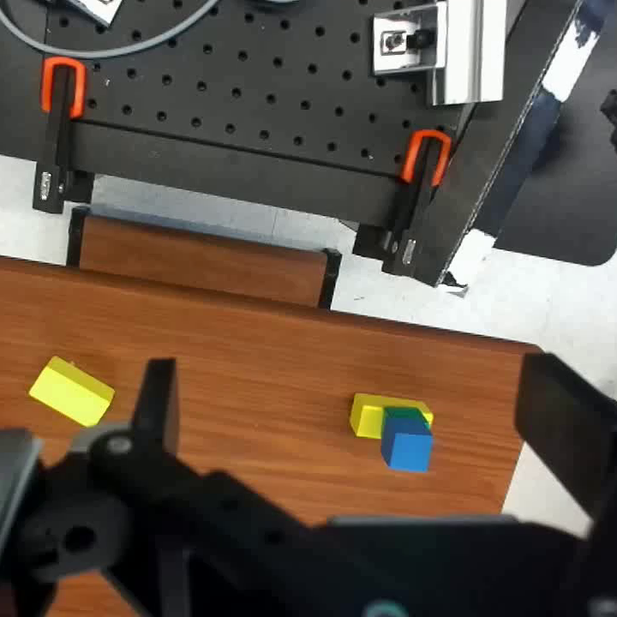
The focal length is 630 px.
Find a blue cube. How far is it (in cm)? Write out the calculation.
Position in the image: (405, 434)
Opposite edges: (401, 469), (410, 417)
Size in pixels = √((410 - 401)² + (469 - 417)²) = 53 px
Physical size ≈ 4.0 cm
Depth = focal length × physical size / size in pixels = 630 × 4.0 / 53 = 47.5 cm
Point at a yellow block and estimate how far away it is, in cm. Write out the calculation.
Position in the image: (67, 388)
Opposite edges: (40, 374), (105, 411)
Size in pixels = √((105 - 40)² + (411 - 374)²) = 75 px
Physical size ≈ 5.8 cm
Depth = focal length × physical size / size in pixels = 630 × 5.8 / 75 = 48.7 cm
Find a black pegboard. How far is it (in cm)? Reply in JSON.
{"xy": [257, 84], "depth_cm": 47.2}
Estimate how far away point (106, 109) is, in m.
0.474
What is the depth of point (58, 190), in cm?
46.0
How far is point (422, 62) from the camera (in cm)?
46.1
